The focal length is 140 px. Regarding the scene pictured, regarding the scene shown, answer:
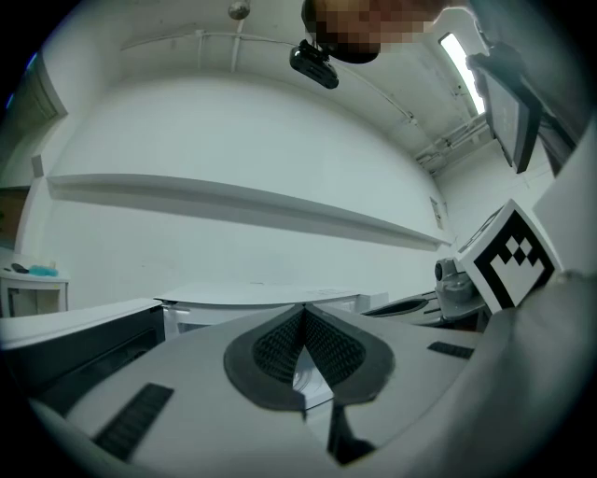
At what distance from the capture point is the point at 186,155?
0.570 meters

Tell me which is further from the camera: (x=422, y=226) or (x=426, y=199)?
(x=426, y=199)

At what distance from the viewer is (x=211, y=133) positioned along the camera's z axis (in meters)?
0.647

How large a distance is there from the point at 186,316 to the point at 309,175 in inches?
34.74

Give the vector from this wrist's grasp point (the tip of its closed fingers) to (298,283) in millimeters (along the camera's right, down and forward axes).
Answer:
(-14, 211, 703)

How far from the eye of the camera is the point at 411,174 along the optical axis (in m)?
1.580

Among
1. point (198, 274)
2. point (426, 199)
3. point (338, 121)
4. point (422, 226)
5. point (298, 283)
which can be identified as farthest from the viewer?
point (426, 199)

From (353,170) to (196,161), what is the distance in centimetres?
107.0

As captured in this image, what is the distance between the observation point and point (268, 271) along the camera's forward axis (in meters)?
0.763

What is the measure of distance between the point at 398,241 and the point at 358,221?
2.010 feet

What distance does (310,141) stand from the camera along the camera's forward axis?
0.920 metres

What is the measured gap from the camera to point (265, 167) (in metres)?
0.732

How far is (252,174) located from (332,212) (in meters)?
0.553

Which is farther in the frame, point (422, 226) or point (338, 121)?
point (422, 226)

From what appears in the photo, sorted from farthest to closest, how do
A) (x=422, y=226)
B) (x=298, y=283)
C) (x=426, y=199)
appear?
1. (x=426, y=199)
2. (x=422, y=226)
3. (x=298, y=283)

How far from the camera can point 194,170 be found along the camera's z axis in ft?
1.898

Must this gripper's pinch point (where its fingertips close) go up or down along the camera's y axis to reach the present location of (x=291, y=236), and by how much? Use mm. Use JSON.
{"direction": "up", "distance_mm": 67}

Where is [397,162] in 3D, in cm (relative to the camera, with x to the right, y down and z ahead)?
(124.8, -97.2, 145.7)

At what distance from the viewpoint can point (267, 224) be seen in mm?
818

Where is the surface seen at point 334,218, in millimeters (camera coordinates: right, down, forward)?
(252, -147, 1010)

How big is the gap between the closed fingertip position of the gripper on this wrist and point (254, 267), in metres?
0.688

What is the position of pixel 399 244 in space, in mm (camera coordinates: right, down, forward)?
(1021, 54, 1268)

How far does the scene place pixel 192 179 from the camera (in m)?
0.571

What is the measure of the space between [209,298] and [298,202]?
72.4 cm

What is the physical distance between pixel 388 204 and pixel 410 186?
0.794 metres

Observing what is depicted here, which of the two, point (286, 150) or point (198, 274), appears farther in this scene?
point (286, 150)

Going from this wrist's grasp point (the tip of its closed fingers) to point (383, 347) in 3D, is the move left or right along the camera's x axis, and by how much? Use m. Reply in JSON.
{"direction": "right", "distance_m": 0.029}
